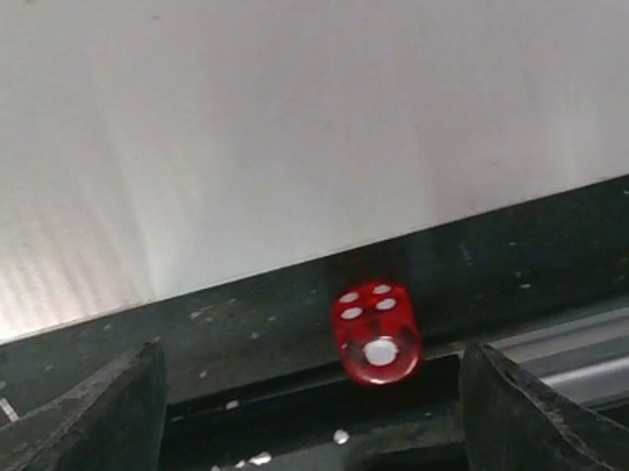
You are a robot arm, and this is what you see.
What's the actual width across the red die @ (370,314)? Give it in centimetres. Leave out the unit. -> 1.7
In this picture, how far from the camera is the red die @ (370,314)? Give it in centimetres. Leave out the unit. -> 15.7
